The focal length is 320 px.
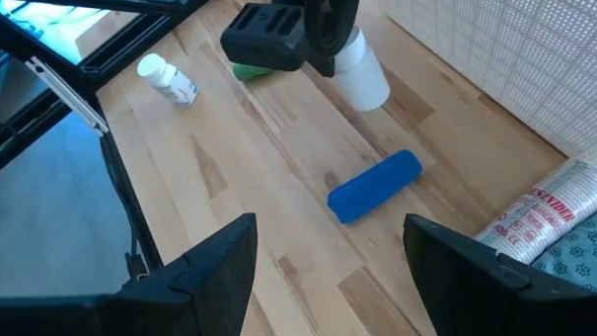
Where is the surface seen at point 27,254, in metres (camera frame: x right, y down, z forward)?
(-1.473, 0.469, 1.752)

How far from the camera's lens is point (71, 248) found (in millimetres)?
1654

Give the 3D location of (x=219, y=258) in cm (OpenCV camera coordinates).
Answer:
(-1.8, 2.1, 7.3)

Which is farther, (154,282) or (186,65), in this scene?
(186,65)

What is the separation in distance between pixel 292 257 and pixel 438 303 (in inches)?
12.30

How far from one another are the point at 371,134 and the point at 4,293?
7.236ft

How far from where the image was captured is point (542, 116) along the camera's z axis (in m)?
0.311

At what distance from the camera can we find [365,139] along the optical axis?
406 mm

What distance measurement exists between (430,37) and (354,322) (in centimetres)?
34.7

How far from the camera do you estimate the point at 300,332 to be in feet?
1.151

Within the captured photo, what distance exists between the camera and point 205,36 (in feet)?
1.889

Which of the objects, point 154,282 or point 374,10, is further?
point 374,10

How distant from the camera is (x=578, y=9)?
0.663 ft

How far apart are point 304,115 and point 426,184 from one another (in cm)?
18.8

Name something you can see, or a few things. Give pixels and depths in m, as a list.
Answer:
- wooden table [278,238]: 0.398 m
- white plastic pill bottle [363,73]: 0.280 m

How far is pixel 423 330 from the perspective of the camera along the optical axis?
1.031 ft

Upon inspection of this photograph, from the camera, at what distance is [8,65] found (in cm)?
250.8
